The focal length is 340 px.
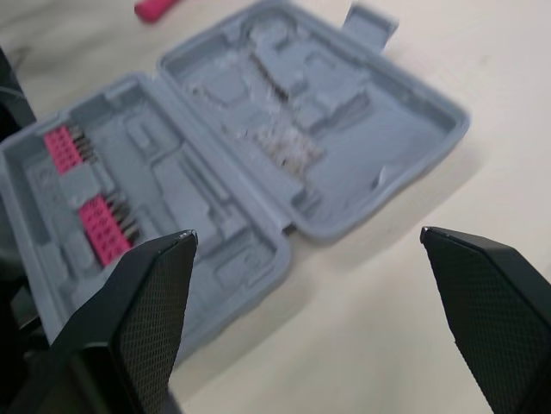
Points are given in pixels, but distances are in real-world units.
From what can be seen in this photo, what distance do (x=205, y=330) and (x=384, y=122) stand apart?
0.165 metres

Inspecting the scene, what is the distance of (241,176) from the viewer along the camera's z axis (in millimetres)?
204

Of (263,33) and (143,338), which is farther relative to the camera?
(263,33)

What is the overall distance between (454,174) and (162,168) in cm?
17.9

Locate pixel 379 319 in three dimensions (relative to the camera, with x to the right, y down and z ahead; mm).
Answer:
(50, 55, 168)

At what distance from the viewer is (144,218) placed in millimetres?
203

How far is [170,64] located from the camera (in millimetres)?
265

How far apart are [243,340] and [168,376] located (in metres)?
0.097

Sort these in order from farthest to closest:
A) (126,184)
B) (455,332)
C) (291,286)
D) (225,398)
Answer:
(126,184), (291,286), (225,398), (455,332)

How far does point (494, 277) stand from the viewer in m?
0.069

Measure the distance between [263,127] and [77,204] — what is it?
126 millimetres

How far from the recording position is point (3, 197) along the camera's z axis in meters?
0.211

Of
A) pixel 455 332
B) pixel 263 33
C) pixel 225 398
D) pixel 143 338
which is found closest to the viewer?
pixel 143 338

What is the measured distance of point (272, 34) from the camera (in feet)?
0.918

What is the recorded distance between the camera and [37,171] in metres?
0.234

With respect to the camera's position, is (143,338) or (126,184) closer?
(143,338)

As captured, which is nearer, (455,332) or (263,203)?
(455,332)

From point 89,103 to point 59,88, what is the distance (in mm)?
84

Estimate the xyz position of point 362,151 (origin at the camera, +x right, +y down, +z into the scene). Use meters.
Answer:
(0.051, -0.035, 0.211)

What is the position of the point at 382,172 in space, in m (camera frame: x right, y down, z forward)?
(0.057, -0.020, 0.187)

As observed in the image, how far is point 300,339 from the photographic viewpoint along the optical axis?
0.167 m

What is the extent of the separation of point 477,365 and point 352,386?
92mm

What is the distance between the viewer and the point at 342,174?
204 millimetres
